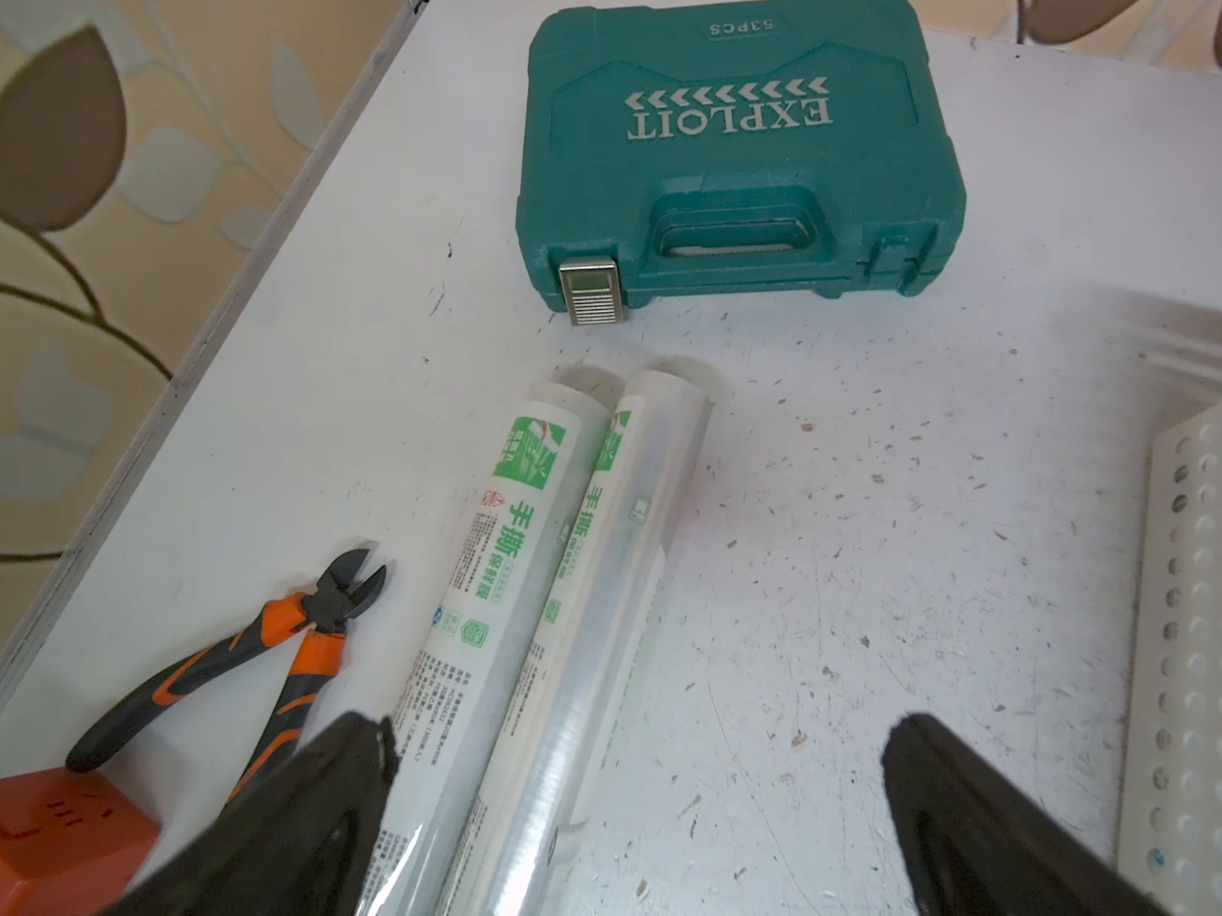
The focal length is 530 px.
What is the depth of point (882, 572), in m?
0.273
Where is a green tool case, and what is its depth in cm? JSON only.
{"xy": [734, 143], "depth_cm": 29.8}
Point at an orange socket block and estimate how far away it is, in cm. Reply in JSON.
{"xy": [23, 838], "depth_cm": 21.3}
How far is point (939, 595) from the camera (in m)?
0.267
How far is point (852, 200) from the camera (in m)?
0.278
